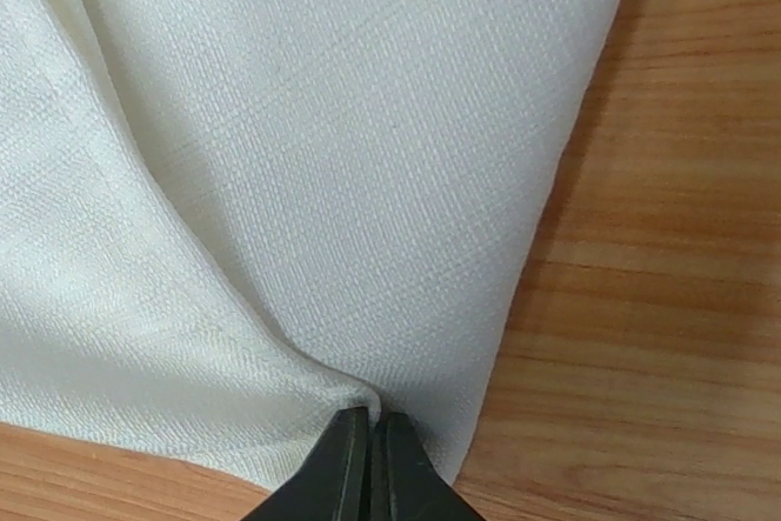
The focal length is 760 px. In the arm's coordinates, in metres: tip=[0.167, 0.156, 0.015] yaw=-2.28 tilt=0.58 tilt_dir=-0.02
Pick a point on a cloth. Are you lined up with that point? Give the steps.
Cloth: at (108, 173)
Going straight down, the gripper lands at: (364, 430)
Error right in the image ≈ -0.050 m
Error up in the image ≈ 0.048 m
Image right, in the arm's axes = (cos(yaw), sin(yaw)) = (cos(-2.28), sin(-2.28)) = (-0.651, -0.759)
Image up, in the arm's axes = (-sin(yaw), cos(yaw)) = (0.759, -0.651)
Move = error right * image right + error up * image up = -0.050 * (-0.651, -0.759) + 0.048 * (0.759, -0.651) = (0.069, 0.007) m
Target = tip + move = (0.167, 0.156) + (0.069, 0.007) = (0.236, 0.163) m
Length of the move = sqrt(0.069^2 + 0.007^2) = 0.069 m
Lined up (within 0.02 m)? 0.069 >= 0.02, so no
